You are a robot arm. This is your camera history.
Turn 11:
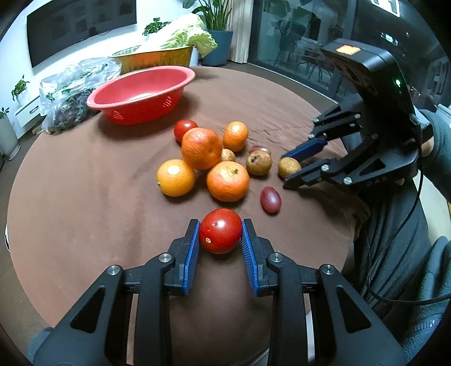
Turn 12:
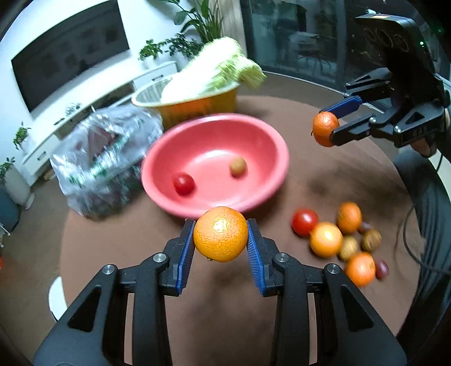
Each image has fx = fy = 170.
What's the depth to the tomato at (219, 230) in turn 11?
10.6 cm
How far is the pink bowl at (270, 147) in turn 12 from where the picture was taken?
23.7 cm
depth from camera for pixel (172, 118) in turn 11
26.1 cm
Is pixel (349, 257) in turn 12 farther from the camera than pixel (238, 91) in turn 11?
no
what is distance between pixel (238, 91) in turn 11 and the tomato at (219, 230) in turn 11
33.4 cm
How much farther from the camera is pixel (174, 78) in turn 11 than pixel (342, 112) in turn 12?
14.8 cm
